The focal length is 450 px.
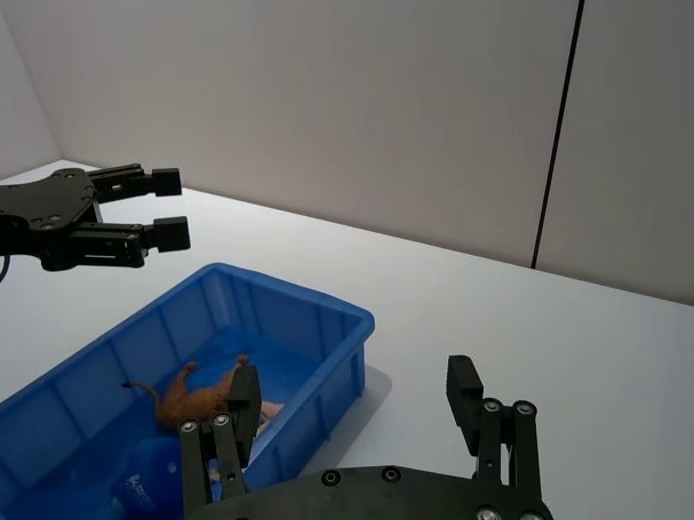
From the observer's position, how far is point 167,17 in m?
0.600

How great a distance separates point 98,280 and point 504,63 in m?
0.513

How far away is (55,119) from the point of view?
88.0 centimetres

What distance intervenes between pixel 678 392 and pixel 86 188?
0.460 m

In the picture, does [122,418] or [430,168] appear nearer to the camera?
[122,418]

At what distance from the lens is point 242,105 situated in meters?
0.612

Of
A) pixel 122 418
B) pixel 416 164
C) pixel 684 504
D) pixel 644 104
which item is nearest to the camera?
pixel 684 504

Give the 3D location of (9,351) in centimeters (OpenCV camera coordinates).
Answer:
(-34.5, 9.4, 45.1)

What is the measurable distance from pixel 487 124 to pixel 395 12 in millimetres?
147

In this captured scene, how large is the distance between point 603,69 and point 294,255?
367 mm

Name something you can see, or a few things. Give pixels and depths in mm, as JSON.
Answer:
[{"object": "brown doll", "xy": [194, 401], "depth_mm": 346}, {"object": "box", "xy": [340, 381], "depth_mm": 326}]

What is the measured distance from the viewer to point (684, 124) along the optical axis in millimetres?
372

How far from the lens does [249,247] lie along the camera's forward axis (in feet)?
1.900

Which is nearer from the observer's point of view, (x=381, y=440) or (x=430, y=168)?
(x=381, y=440)

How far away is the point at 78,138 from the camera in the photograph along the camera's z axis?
0.871 m

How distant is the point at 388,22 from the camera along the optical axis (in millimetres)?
461

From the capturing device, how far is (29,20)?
2.496 ft

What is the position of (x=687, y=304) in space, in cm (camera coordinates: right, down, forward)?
(33.2, 4.4, 44.1)
